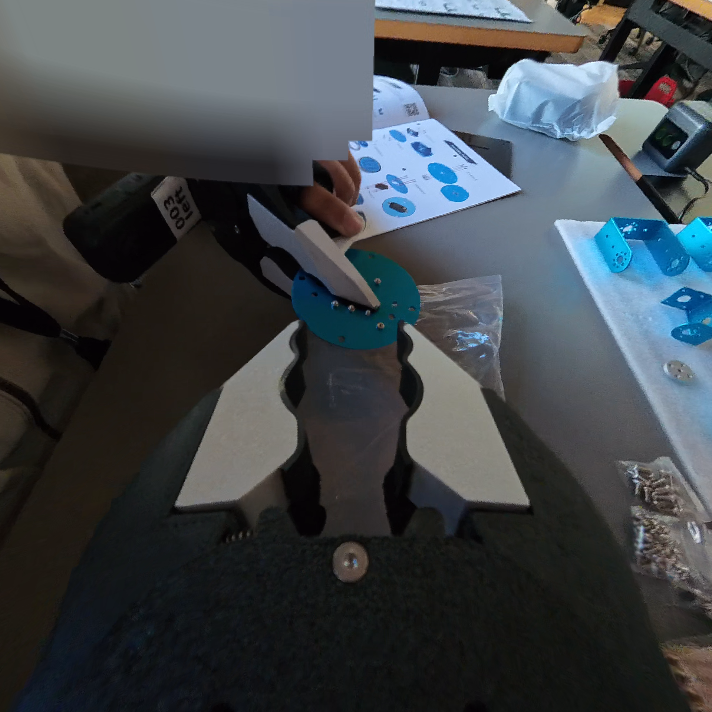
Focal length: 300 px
the surface at <163, 495> compared to the surface at <329, 345>, nearer	The surface at <163, 495>.
range the surface at <699, 636> to the surface at <163, 495>	10.6 inches.
the surface at <675, 278> distance from lens	12.1 inches.
more distant: the surface at <610, 507> or the surface at <559, 409>	The surface at <559, 409>.
distance from camera to the surface at <702, 538>	7.2 inches.
the surface at <329, 345> → the surface at <559, 409> length	7.5 inches.
line length the surface at <675, 278> to the surface at <610, 507>	10.5 inches.
lens-to-surface at <699, 636> distance	6.2 inches.
